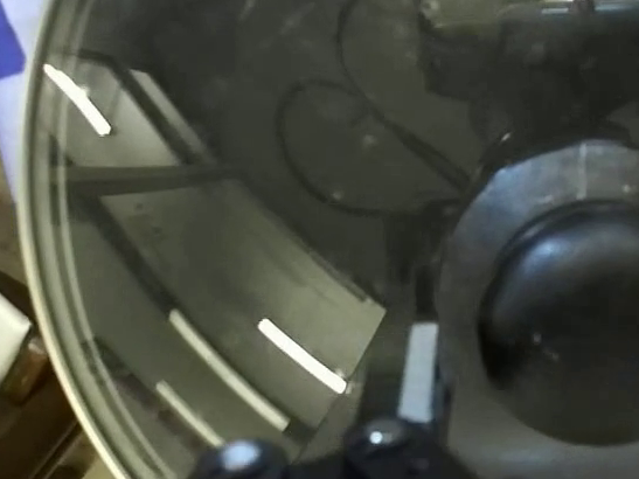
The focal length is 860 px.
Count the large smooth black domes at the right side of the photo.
There is one large black dome.
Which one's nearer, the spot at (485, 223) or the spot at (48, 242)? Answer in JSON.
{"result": "spot at (485, 223)"}
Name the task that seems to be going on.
Handling a round, glassy object
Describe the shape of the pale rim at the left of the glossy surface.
The rim is curved, like part of a circle.
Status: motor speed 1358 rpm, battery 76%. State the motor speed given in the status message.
The motor speed is 1358 rpm.
